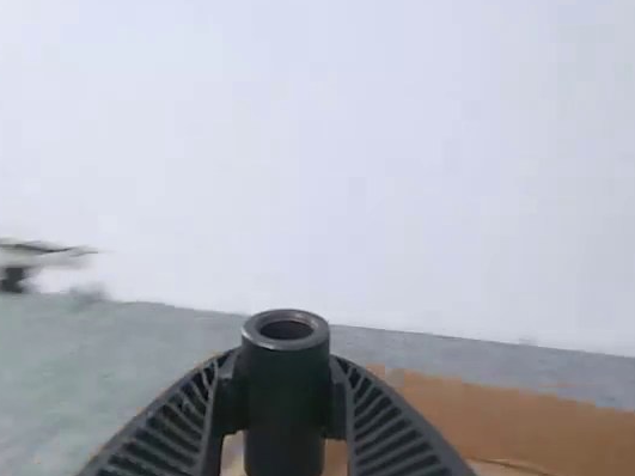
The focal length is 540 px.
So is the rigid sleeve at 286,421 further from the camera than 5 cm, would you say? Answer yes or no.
yes
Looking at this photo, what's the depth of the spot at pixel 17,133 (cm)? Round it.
46 cm
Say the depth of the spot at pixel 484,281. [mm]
371 mm
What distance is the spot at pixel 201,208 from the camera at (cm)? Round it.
43 cm
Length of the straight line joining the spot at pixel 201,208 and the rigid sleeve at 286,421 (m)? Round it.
0.33 m
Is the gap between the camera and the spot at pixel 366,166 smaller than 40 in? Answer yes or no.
yes
